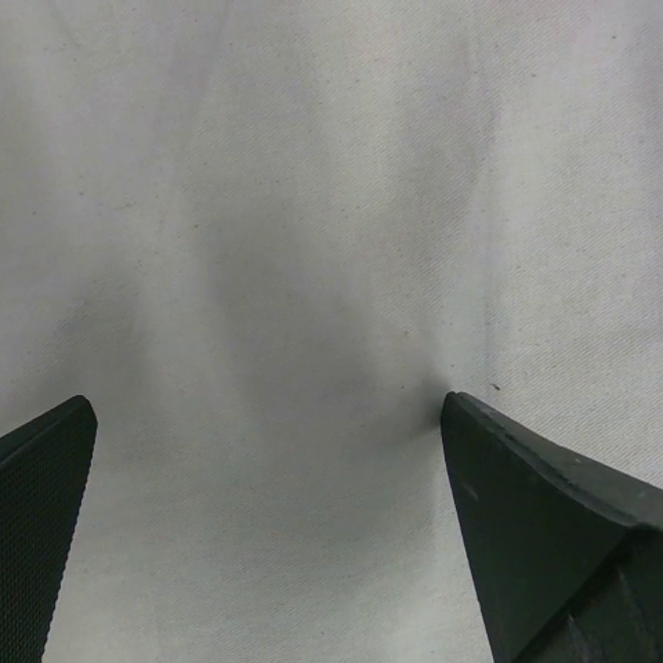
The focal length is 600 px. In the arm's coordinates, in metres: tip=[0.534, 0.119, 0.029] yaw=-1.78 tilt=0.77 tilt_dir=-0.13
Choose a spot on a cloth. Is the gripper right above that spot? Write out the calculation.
Cloth: at (254, 220)
Where the gripper would land: (262, 398)
Gap right in the picture ≈ -0.002 m
Gap up in the picture ≈ 0.046 m
Picture right, in the arm's axes = (cos(yaw), sin(yaw)) = (cos(-1.78), sin(-1.78)) = (-0.208, -0.978)
Picture up, in the arm's axes = (-sin(yaw), cos(yaw)) = (0.978, -0.208)
Move = gap right · picture right + gap up · picture up = -0.002 · (-0.208, -0.978) + 0.046 · (0.978, -0.208) = (0.045, -0.008) m
Target = tip + move = (0.534, 0.119) + (0.045, -0.008) = (0.579, 0.111) m
Distance to move = √(0.045² + (-0.008)²) = 0.046 m
Lined up (within 0.02 m)? 0.046 ≥ 0.02, so no
